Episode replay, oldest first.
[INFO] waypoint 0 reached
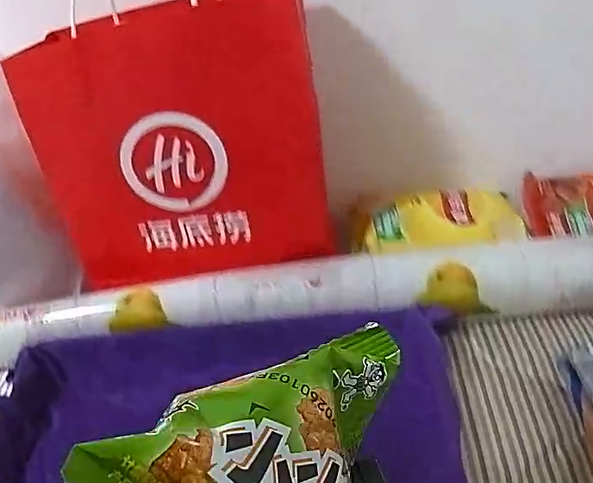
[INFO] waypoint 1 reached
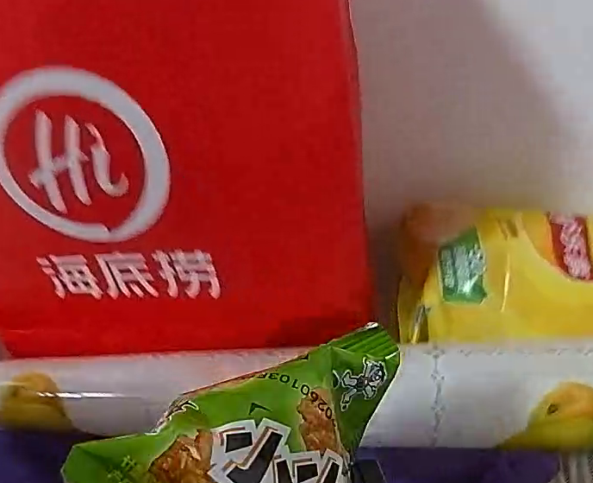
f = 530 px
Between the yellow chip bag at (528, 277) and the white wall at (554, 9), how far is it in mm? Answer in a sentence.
The white wall at (554, 9) and the yellow chip bag at (528, 277) sit about 158 mm from each other.
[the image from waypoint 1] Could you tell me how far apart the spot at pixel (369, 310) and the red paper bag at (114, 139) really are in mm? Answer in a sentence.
A straight line from the spot at pixel (369, 310) to the red paper bag at (114, 139) would be 143 mm long.
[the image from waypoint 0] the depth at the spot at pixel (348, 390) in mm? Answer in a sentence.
Looking through the camera, the spot at pixel (348, 390) is about 116 mm away.
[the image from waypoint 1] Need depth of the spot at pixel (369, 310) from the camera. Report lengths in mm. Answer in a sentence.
The camera sees the spot at pixel (369, 310) at a depth of 258 mm.
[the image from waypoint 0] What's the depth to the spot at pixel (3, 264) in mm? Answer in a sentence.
From the look of it, the spot at pixel (3, 264) is 428 mm from the camera.
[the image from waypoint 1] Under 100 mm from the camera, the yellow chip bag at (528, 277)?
No.
